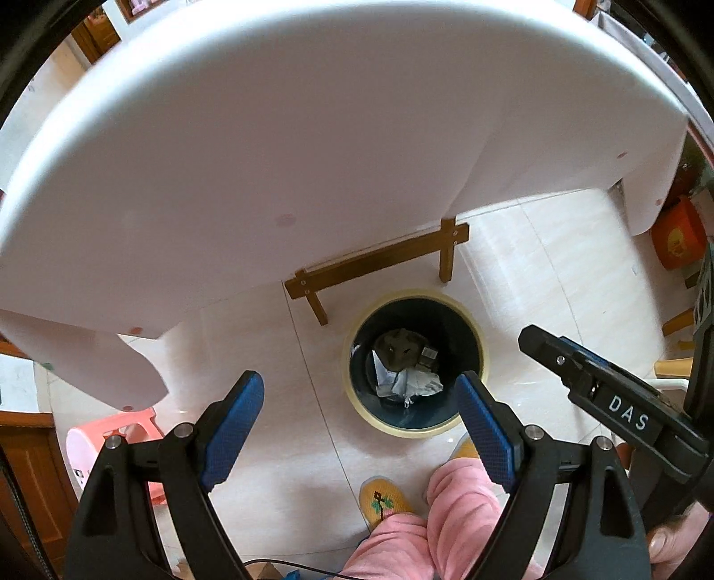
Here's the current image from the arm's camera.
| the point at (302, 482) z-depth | 58.3 cm |
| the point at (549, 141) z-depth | 11.3 cm |
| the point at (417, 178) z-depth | 12.9 cm |
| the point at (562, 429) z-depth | 56.3 cm |
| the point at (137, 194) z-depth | 7.1 cm |
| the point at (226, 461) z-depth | 7.2 cm |
